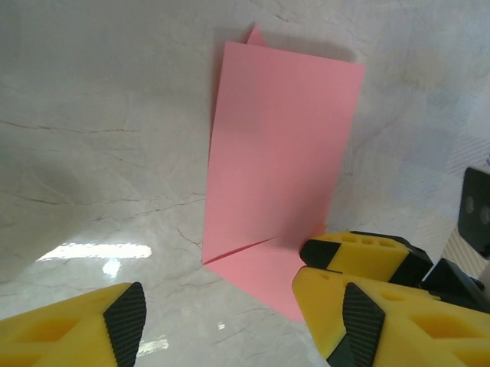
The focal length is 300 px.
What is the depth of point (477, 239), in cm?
16.1
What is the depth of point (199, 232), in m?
0.141
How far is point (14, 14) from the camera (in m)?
0.075
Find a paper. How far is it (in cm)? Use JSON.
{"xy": [279, 146], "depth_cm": 15.7}
